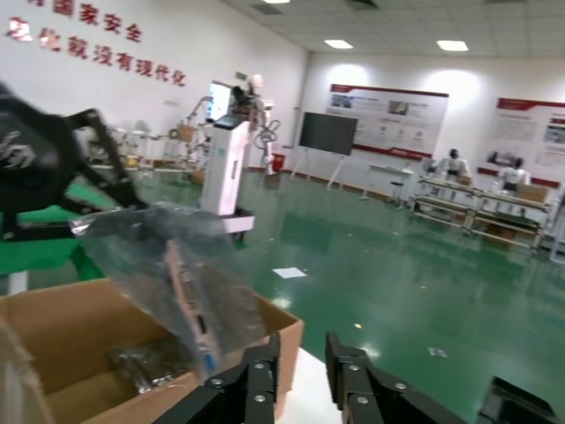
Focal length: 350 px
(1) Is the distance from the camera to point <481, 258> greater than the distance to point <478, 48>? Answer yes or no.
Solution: no
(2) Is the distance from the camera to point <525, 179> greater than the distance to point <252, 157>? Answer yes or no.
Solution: no
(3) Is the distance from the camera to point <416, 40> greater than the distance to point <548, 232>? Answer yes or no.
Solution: yes
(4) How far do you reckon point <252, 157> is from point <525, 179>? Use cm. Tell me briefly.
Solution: The distance separating point <252, 157> and point <525, 179> is roughly 469 cm.
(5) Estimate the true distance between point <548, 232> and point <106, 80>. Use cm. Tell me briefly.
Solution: Between point <548, 232> and point <106, 80>, the distance is 701 cm.
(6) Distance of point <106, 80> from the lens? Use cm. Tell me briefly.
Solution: Measured from the camera, point <106, 80> is 529 cm away.
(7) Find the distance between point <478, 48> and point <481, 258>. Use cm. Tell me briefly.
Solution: From point <478, 48> to point <481, 258> it is 356 cm.
